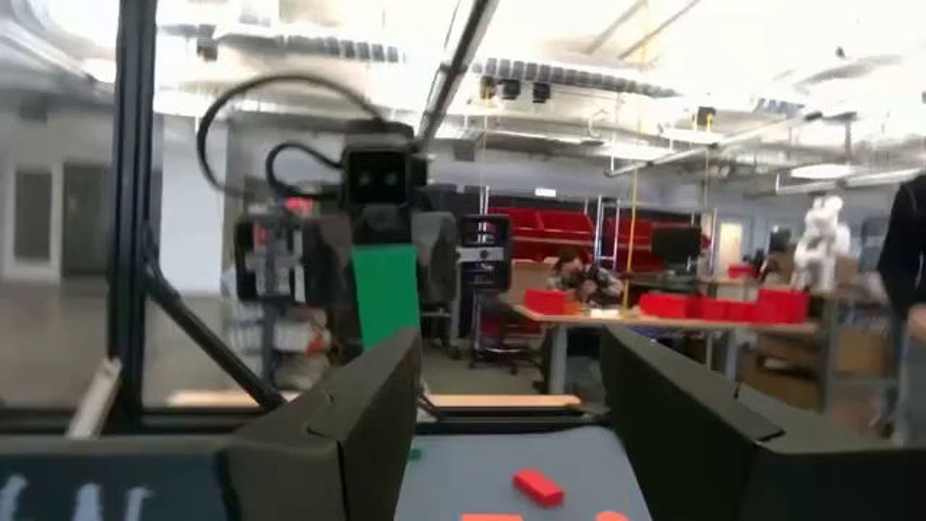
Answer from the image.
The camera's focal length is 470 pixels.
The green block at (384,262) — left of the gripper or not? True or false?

true

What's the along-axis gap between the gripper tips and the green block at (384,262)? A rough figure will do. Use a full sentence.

Measured along the approach axis, the fingertips are short of the green block at (384,262) by 5 in.

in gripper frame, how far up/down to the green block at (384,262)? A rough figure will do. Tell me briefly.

Go 1 in down.

